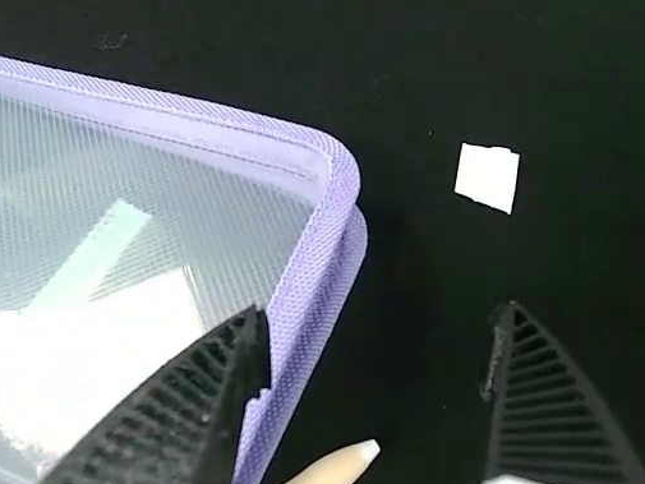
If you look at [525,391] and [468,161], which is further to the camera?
[468,161]

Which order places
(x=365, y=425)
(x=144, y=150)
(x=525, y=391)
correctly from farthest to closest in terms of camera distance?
1. (x=144, y=150)
2. (x=365, y=425)
3. (x=525, y=391)

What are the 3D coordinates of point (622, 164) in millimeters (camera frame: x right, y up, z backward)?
(104, 27, -202)

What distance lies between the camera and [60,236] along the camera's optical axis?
206 mm

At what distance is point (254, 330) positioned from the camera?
12.0 cm

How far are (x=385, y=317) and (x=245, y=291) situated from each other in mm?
46

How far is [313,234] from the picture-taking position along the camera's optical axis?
156mm

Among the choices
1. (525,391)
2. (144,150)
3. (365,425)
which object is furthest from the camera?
(144,150)

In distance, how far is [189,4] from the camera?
250mm

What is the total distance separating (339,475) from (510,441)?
0.266ft

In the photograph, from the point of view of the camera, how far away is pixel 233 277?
193 mm

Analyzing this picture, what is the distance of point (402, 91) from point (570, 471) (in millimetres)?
166

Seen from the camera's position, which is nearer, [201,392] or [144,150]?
[201,392]

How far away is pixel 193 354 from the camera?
112mm

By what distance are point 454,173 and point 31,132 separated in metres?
0.163

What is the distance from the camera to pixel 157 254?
0.199 meters

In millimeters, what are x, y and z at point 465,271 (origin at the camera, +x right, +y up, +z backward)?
(47, -10, -190)

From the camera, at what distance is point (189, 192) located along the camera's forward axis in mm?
208

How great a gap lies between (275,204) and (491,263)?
7.5 cm

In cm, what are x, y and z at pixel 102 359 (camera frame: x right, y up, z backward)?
(-7.1, -3.8, -18.6)

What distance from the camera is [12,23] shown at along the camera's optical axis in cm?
25.3

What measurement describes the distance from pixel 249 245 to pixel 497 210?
0.085 metres

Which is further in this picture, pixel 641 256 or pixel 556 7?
pixel 556 7
